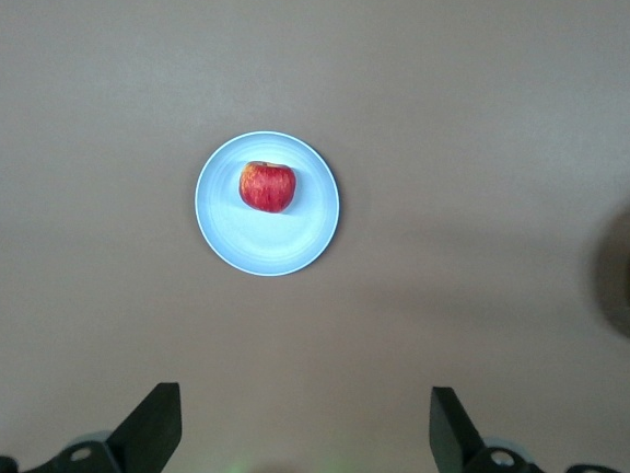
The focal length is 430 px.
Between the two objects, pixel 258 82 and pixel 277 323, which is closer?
pixel 258 82

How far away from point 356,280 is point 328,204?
0.12 metres

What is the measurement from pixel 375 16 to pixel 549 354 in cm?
55.2

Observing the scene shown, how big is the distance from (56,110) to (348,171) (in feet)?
1.36

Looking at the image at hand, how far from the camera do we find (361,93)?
22.75 inches

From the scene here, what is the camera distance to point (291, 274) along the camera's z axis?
0.63 metres

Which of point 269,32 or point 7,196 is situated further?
point 7,196

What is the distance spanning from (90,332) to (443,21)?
2.250 feet

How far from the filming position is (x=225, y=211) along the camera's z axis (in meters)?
0.61

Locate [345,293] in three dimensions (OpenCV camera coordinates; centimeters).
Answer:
(4.5, 8.6, 63.1)

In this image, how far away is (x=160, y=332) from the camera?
0.66 metres

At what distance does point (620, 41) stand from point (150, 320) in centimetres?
76.9

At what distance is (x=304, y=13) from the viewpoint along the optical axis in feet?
1.85

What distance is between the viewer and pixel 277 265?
2.007 feet

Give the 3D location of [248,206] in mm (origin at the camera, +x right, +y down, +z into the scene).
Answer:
(-93, -42, 607)

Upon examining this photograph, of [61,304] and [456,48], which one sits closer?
[456,48]

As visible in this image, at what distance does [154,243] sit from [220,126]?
0.650 ft

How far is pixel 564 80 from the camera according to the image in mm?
557

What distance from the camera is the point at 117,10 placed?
0.58 meters

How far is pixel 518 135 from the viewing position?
57.4 centimetres

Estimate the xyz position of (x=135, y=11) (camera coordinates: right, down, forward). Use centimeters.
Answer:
(-23.8, -29.7, 57.7)
